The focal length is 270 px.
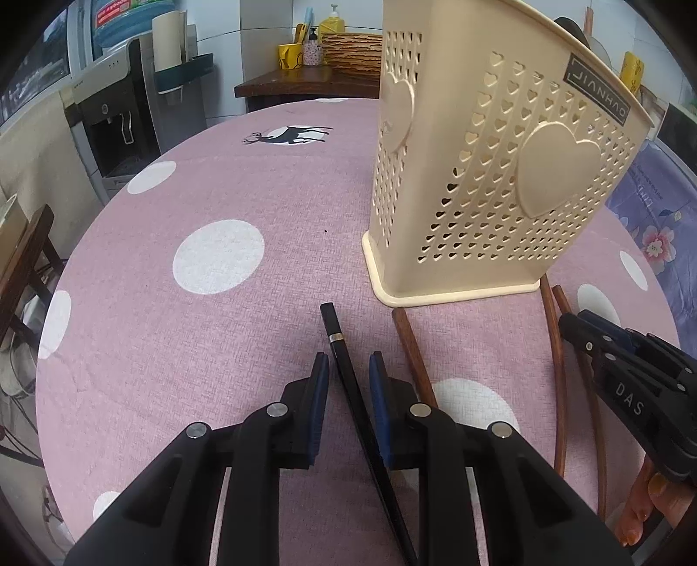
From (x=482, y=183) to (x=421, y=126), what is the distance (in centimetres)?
3.2

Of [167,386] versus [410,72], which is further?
[167,386]

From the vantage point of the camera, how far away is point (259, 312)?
14.4cm

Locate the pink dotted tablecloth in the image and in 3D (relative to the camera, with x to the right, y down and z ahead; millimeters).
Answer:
(218, 331), at (-73, 22, 135)

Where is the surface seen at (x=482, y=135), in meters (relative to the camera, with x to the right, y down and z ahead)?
(0.042, -0.050, 0.066)

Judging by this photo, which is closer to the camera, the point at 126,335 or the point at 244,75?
the point at 126,335

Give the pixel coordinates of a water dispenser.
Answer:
[118, 118]

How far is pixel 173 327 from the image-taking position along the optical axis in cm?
13.3

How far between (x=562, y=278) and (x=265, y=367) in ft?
0.78

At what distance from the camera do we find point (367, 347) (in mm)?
136

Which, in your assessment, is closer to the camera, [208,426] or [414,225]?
[208,426]

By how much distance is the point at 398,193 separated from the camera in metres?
0.10

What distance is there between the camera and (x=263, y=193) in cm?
20.8

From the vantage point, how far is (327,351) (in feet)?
0.44

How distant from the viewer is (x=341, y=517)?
0.284 ft

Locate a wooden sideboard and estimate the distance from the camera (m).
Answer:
[305, 83], 0.519 m

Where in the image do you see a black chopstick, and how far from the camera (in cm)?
(349,383), 12.1 cm

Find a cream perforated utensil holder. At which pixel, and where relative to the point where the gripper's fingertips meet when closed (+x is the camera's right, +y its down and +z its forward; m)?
(488,183), offset (0.052, -0.075, -0.046)

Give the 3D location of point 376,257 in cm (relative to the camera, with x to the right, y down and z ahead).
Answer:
(1.6, -2.0, 15.6)

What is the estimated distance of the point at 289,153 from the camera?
251mm

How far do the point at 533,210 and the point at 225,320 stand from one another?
0.17 meters

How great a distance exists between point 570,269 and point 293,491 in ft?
0.89
